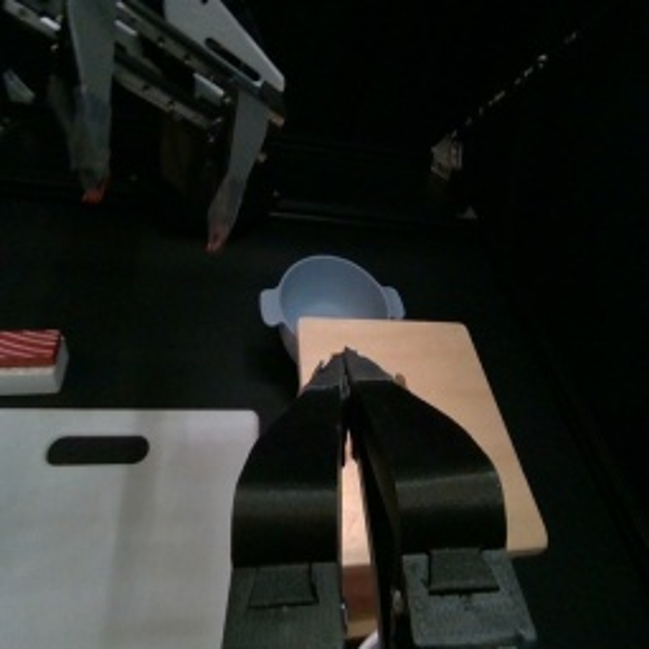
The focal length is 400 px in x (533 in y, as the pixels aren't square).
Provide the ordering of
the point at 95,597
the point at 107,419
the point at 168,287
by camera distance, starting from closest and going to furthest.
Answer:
the point at 95,597 < the point at 107,419 < the point at 168,287

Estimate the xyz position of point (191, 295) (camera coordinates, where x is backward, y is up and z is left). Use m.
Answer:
(-0.482, 0.025, 0.164)

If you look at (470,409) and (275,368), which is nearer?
(470,409)

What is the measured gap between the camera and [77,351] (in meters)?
0.405

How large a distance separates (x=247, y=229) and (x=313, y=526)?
1.771ft

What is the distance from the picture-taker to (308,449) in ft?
0.275

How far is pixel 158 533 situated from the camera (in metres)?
0.317

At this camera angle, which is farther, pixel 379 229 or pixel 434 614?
pixel 379 229

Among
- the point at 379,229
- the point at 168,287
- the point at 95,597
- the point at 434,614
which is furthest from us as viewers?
the point at 379,229

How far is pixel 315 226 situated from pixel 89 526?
0.425m

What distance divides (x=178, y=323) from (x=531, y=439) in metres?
0.415

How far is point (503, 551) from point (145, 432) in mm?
356

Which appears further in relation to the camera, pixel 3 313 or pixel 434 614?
pixel 3 313

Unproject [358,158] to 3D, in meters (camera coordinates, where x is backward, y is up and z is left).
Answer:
(-0.770, 0.238, -0.062)

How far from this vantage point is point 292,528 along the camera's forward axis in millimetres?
72

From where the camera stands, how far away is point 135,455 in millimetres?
350

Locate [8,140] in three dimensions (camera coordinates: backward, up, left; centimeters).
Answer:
(-58.1, 20.1, 46.8)

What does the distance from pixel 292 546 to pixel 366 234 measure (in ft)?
1.955

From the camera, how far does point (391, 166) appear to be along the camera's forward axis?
0.783 metres

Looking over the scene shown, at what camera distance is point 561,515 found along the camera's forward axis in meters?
0.404

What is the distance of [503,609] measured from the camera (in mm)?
66

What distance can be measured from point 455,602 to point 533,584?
36.3 centimetres

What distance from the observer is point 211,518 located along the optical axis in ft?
1.087
